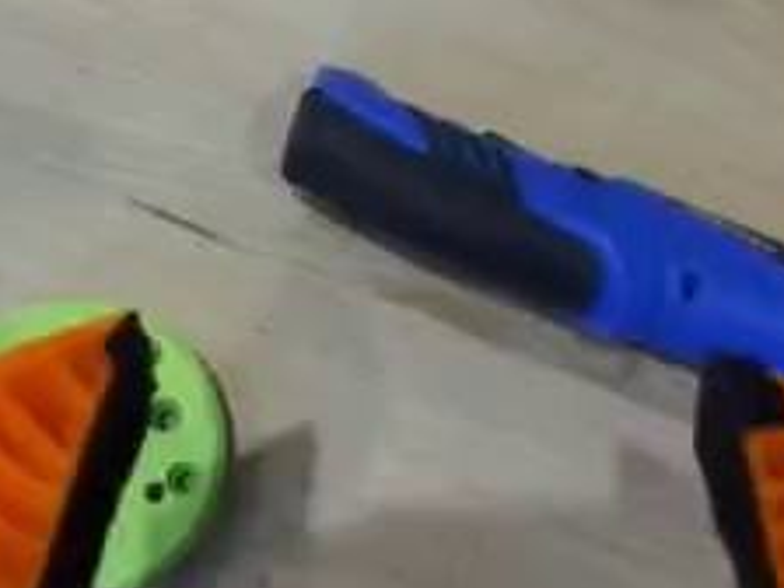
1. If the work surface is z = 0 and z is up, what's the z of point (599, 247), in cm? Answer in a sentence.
Relative to the work surface, the height of point (599, 247) is 4.8 centimetres.
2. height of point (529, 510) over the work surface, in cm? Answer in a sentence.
Measured up from the work surface, point (529, 510) is at 0.0 centimetres.
